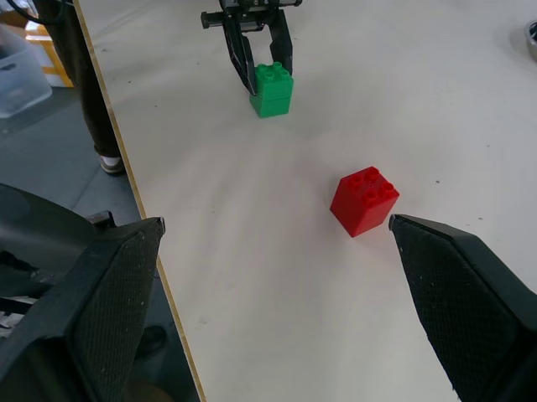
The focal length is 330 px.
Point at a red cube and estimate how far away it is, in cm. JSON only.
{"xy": [364, 198], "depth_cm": 22.1}
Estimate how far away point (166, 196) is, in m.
0.267
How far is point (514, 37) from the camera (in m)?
0.442
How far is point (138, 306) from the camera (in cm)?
8.1
